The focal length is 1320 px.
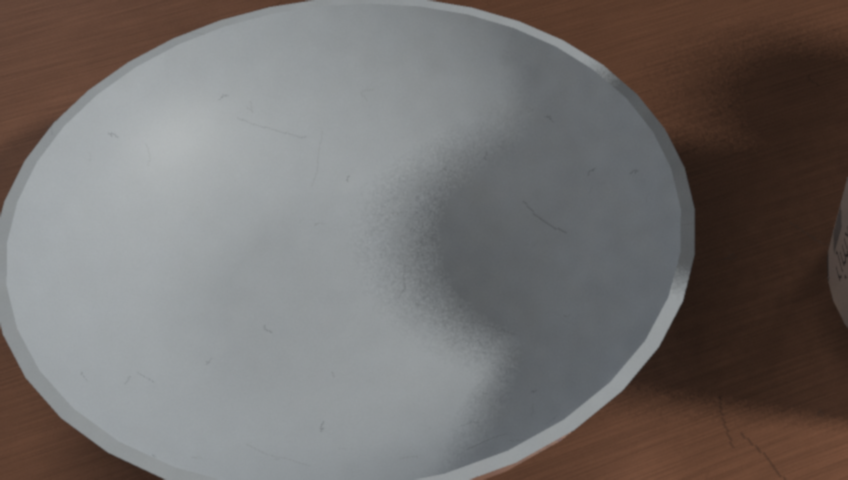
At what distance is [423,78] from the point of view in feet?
1.144

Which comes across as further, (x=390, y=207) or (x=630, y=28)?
(x=630, y=28)

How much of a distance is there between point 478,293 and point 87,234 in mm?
94

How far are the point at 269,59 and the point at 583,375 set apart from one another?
12.5 cm

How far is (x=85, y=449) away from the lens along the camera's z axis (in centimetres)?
29.6

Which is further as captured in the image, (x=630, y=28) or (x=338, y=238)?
(x=630, y=28)

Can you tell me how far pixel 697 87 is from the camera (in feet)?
1.224

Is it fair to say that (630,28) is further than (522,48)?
Yes

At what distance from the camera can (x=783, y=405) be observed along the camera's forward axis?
11.70 inches

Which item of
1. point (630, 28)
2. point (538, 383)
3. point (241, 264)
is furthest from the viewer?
point (630, 28)

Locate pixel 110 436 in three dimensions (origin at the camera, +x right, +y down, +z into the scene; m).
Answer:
(-0.060, 0.038, 0.254)

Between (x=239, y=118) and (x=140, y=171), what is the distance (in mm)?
31

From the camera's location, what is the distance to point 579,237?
0.318m

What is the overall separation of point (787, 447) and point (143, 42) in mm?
222

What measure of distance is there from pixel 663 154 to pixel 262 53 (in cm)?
11.0

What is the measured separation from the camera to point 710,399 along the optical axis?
29.9 cm

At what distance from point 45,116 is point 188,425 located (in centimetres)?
12.9

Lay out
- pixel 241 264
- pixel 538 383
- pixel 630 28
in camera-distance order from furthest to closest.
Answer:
pixel 630 28, pixel 241 264, pixel 538 383

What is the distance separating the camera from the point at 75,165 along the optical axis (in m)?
0.319

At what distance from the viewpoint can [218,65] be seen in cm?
34.3

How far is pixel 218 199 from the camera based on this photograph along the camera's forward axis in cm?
33.9

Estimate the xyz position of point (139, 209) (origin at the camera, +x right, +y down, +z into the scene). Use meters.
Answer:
(-0.070, -0.008, 0.328)

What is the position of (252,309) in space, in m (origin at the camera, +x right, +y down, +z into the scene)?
(-0.041, 0.017, 0.317)
